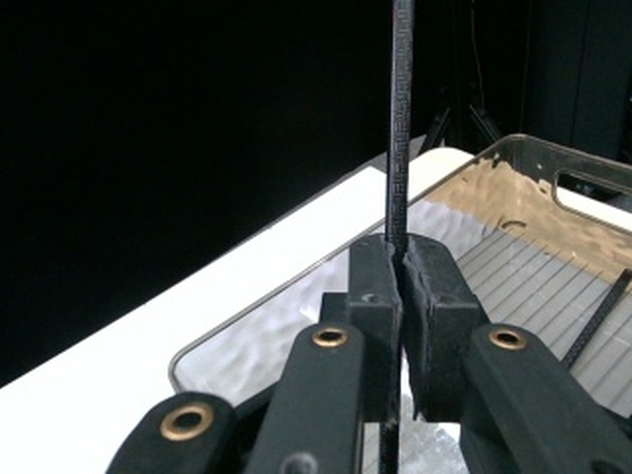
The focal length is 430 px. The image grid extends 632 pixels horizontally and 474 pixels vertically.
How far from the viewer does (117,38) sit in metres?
0.510

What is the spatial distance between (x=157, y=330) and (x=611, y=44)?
1135mm

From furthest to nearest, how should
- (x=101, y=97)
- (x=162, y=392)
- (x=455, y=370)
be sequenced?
1. (x=101, y=97)
2. (x=162, y=392)
3. (x=455, y=370)

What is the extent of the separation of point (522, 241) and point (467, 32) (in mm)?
1056

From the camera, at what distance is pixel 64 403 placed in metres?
0.312

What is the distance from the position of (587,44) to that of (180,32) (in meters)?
0.954

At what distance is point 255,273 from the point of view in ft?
1.189

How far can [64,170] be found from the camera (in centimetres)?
52.1

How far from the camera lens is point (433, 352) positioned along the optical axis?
7.3 centimetres

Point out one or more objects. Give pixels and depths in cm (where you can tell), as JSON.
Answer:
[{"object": "bin", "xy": [526, 149], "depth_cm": 28.2}, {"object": "thin black chopstick", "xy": [401, 119]}]

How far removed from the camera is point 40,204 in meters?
0.520

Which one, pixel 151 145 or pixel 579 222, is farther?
pixel 151 145

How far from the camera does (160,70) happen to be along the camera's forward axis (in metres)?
0.549

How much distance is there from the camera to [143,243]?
605 mm

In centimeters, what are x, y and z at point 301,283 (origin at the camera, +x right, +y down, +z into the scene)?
(-0.7, 2.5, 23.5)

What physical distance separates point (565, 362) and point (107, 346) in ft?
1.052

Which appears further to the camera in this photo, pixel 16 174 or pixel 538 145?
pixel 16 174

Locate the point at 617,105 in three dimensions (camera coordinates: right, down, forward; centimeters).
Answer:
(75.2, -32.8, 100.6)
